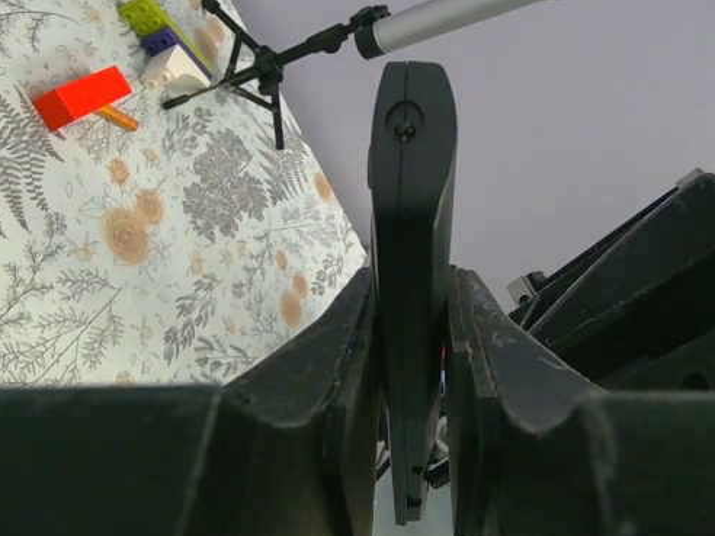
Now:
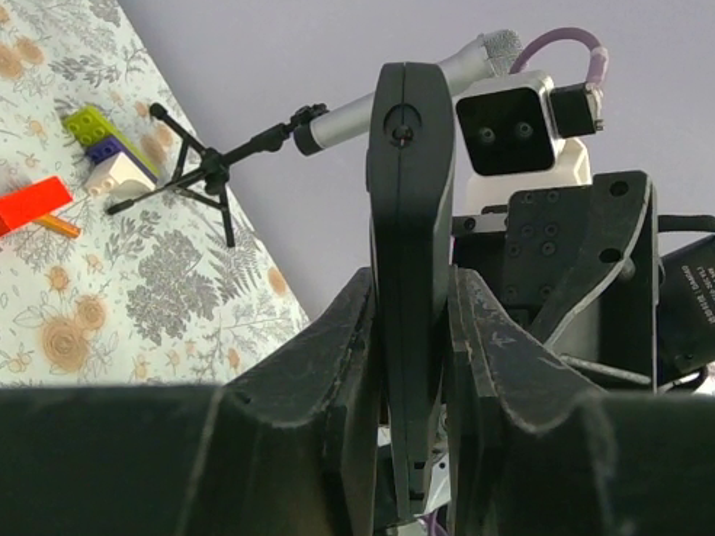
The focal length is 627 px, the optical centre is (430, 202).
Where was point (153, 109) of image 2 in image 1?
[205, 2]
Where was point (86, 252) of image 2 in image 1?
[144, 145]
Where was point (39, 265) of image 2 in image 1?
[101, 156]
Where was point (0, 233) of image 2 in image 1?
[63, 121]
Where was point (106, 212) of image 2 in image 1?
[162, 107]
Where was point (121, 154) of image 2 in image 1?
[177, 47]
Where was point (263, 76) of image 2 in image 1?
out of view
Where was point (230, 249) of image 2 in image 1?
[279, 151]
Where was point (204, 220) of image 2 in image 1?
[254, 120]
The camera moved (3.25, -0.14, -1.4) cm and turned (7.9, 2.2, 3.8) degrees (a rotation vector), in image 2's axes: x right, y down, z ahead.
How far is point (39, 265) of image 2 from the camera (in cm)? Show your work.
Same point in image 1: (101, 156)
Lens distortion: small
Without the rotation = (101, 156) rotated by (-7.9, -2.2, -3.8) degrees = (70, 266)
Parallax in x = 70 − 39 = 31 px
Pixels from centre = 70 − 430 = -360 px
Depth = (focal length × move right − pixels from centre × move ahead) / parallax = (627 × 3.25 − (-360) × (-1.4)) / 31 = (2037.75 − 504) / 31 = 1533.75 / 31 = 49.5 cm
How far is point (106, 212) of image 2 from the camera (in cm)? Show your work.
Same point in image 1: (162, 107)
Lens distortion: small
Without the rotation = (162, 107) rotated by (-7.9, -2.2, -3.8) degrees = (133, 212)
Parallax in x = 133 − 106 = 27 px
Pixels from centre = 133 − 430 = -297 px
Depth = (focal length × move right − pixels from centre × move ahead) / parallax = (627 × 3.25 − (-297) × (-1.4)) / 27 = (2037.75 − 415.8) / 27 = 1621.95 / 27 = 60.1 cm
